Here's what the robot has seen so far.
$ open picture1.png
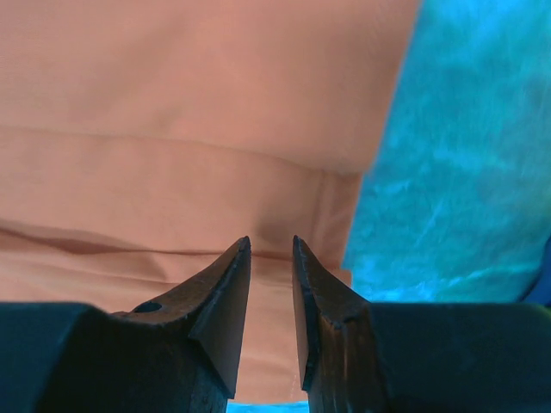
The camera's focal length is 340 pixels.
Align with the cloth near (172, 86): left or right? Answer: Left.
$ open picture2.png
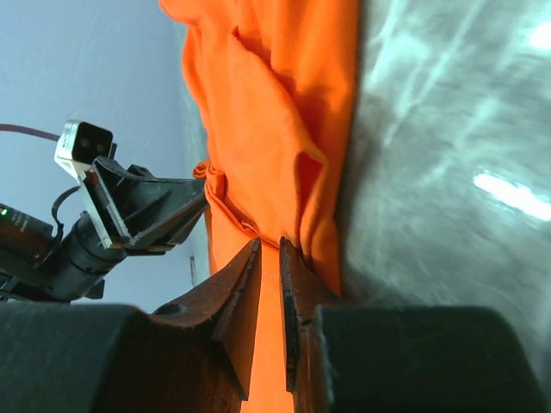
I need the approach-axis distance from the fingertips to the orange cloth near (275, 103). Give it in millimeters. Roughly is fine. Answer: About 16 mm.
